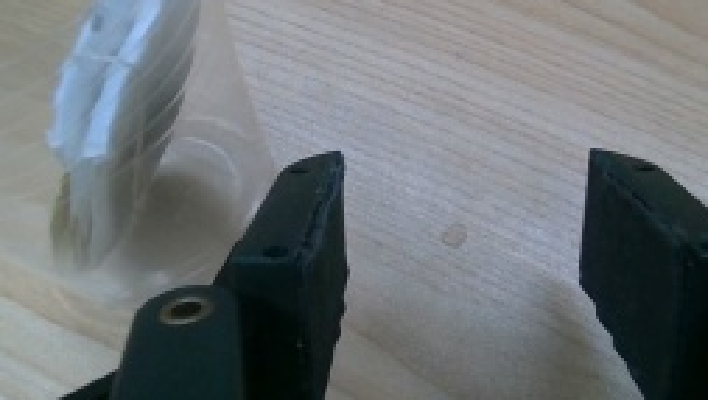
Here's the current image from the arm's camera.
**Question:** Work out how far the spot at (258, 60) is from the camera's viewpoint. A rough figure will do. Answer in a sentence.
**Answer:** That's 16 cm.

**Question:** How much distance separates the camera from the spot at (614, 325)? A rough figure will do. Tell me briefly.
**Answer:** Somewhere near 8 cm.

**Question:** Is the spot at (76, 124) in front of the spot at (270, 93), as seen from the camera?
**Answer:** yes

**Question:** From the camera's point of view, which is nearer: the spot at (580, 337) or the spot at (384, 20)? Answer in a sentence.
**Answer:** I'd say the spot at (580, 337).

